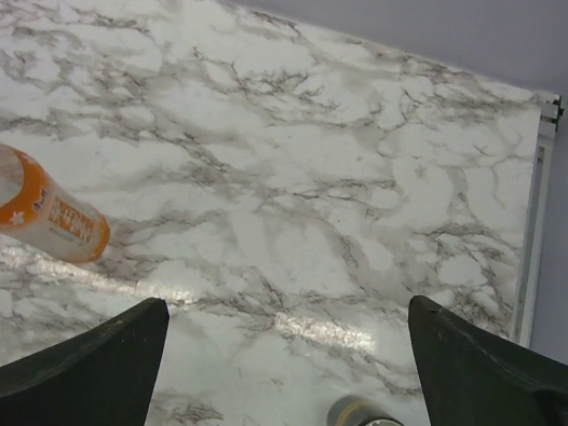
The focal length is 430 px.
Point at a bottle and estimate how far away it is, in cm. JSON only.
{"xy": [5, 193], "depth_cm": 29.7}
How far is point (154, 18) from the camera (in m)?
0.54
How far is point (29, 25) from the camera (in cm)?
52.4
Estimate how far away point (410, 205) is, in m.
0.52
